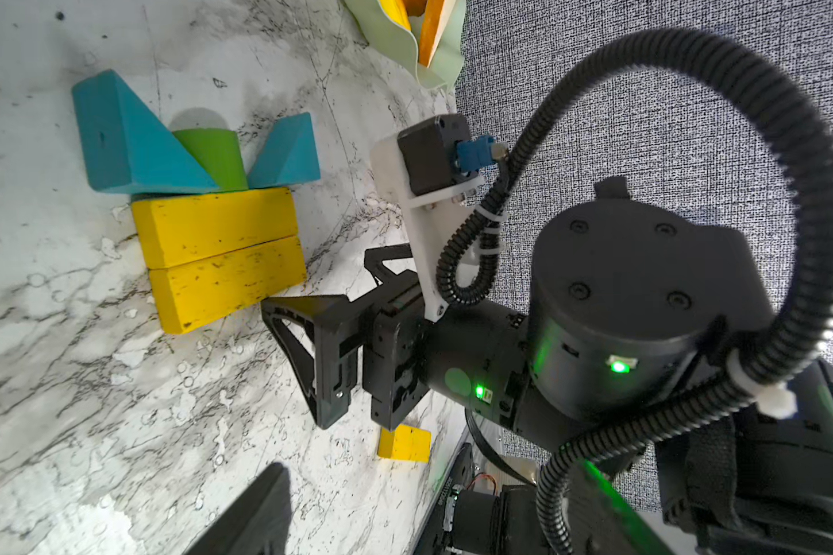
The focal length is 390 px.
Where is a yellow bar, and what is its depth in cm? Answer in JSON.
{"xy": [194, 227], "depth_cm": 18.3}
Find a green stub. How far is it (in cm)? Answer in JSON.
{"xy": [209, 143], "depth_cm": 19.0}
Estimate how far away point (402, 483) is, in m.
0.399
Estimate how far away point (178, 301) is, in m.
0.176
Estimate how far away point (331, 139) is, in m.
0.306
